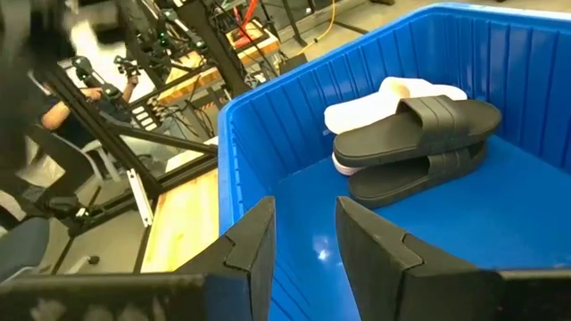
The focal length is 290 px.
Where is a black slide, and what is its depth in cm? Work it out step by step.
Position in the image: (437, 125)
Edges: (335, 142), (499, 111)
Size in pixels = √((499 - 335)² + (142 - 111)²) = 167 px
Physical size ≈ 23.4 cm
Depth = focal length · physical size / size in pixels = 290 · 23.4 / 167 = 40.6 cm
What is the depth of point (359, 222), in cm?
8.4
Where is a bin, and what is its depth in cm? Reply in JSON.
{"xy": [492, 217], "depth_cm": 37.7}
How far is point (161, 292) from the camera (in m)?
0.034
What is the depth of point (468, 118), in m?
0.404
